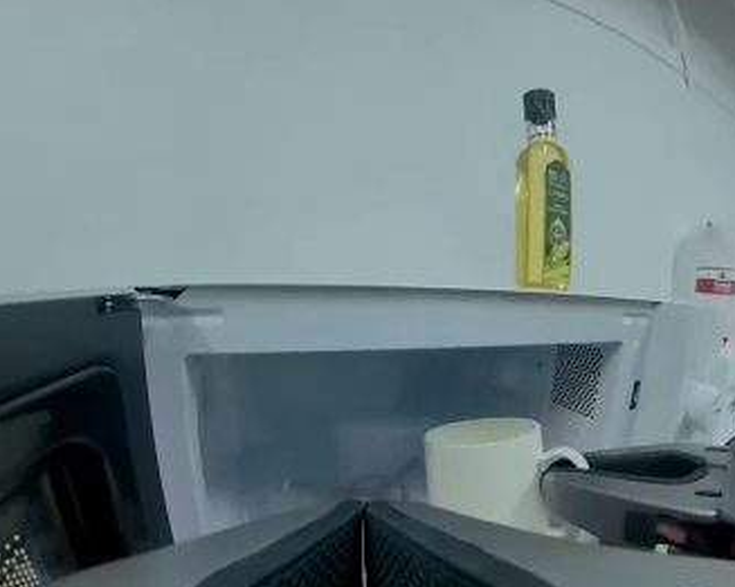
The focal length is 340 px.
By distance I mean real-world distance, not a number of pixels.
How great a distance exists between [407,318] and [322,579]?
0.372 ft

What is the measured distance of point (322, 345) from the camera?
14.9cm

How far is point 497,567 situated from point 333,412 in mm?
376

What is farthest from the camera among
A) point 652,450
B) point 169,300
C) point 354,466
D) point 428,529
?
point 354,466

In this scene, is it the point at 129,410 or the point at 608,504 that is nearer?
the point at 129,410

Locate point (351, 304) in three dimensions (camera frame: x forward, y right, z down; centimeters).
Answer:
(15.1, -0.7, 0.5)

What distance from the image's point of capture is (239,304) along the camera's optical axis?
0.450ft

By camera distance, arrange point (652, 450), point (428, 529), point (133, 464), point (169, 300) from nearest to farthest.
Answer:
point (428, 529)
point (133, 464)
point (169, 300)
point (652, 450)

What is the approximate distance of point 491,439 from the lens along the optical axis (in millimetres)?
186

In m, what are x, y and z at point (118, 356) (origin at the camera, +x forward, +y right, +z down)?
(0.096, -0.083, 0.019)

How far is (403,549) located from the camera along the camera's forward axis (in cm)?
7.6

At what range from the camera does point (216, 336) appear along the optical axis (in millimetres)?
136

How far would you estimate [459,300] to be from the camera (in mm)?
166

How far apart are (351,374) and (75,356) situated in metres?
0.368

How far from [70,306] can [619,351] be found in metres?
0.297

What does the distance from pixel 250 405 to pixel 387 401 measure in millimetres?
179

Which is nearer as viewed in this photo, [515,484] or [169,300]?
[169,300]

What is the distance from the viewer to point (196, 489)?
0.443 feet

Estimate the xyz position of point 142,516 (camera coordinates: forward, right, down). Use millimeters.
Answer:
(99, -88, 84)

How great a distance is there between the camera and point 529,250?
0.997ft

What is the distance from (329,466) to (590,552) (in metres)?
0.332

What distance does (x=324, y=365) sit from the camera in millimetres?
416

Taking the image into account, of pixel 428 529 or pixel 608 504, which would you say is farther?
pixel 608 504
